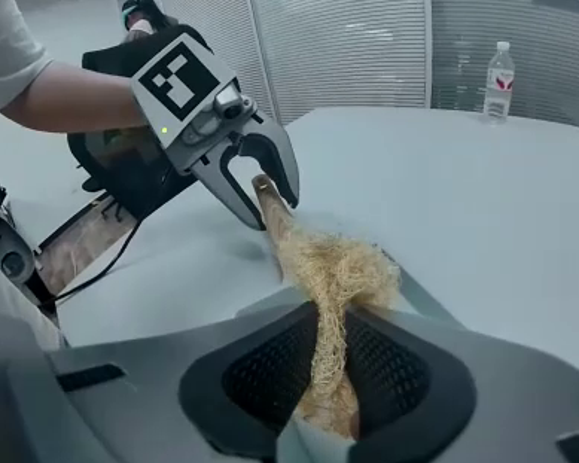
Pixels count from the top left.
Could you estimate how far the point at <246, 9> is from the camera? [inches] Depth: 41.7 inches.
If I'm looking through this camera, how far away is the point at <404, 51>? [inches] That's 31.0 inches.
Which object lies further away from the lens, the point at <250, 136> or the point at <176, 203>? The point at <176, 203> is deeper.
